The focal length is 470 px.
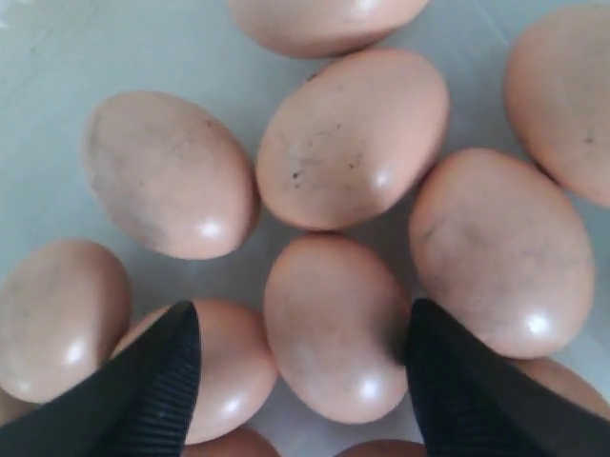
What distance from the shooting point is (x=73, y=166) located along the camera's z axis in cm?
18.1

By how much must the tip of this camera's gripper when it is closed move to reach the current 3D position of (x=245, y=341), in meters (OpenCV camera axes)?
(-0.016, 0.006, 0.015)

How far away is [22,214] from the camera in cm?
18.9

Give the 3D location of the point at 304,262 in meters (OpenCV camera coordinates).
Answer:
(0.000, 0.014, 0.120)

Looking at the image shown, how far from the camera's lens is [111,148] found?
0.12 m

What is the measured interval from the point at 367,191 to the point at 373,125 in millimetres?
15

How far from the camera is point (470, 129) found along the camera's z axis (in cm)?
14.5

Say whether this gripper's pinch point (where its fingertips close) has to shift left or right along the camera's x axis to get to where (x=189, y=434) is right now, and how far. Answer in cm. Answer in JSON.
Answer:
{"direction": "left", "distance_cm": 3.1}

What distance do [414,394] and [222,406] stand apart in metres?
0.05

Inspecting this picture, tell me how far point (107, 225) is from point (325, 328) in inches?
4.28

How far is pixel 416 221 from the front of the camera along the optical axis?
118mm

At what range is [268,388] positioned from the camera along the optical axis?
0.14 meters

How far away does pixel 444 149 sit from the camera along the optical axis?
0.489 ft

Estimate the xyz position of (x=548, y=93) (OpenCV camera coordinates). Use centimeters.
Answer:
(5.7, -2.7, 11.1)

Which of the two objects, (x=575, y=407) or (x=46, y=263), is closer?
(x=575, y=407)

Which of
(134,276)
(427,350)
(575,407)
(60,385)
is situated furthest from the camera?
(134,276)

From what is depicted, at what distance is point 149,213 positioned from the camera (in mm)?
120

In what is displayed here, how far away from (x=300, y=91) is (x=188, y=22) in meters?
0.07

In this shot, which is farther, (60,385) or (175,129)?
(60,385)

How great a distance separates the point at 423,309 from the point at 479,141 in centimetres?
6.2

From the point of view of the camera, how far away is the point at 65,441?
0.06 meters

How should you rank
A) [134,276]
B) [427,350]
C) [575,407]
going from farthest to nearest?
1. [134,276]
2. [427,350]
3. [575,407]

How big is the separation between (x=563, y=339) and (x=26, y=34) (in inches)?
7.87

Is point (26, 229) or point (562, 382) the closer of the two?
point (562, 382)

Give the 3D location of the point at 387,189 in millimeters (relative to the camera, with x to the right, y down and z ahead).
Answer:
(19, -5, 109)

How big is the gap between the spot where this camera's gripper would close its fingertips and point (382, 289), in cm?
2.4

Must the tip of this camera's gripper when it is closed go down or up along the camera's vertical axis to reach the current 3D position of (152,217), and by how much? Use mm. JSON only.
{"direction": "up", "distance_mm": 30}
